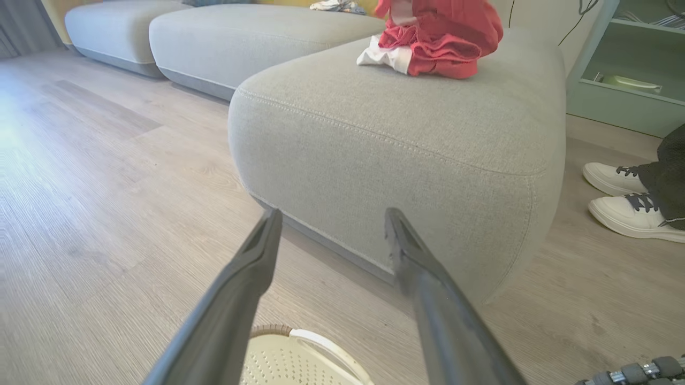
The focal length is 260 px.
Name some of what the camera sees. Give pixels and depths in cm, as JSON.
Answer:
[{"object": "grey seat", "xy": [401, 133], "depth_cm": 33.1}, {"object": "red clothing", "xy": [439, 46], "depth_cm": 37.7}, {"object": "teal shelf", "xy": [626, 63], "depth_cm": 111.8}]

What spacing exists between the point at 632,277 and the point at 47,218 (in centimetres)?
146.4

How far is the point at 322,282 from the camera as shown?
0.546 metres

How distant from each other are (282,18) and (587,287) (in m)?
1.238

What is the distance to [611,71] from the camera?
3.826ft

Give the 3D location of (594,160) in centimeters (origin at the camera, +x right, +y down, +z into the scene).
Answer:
(95.5, -9.4, 95.2)

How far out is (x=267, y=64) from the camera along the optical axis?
3.094ft

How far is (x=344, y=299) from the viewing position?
518 mm

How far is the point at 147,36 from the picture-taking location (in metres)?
1.351

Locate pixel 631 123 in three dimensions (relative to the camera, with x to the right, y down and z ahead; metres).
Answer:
(1.360, -0.287, 1.154)

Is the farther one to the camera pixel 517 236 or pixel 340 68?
pixel 340 68

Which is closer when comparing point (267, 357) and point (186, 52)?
point (267, 357)

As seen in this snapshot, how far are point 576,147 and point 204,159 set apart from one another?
55.47 inches

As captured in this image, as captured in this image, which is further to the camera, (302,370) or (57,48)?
(57,48)

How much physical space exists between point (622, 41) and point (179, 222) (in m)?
1.878

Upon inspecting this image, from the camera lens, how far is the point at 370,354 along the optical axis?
1.453 feet

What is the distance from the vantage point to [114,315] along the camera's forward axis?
1.589 feet

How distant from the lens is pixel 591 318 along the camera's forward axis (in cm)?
49.4
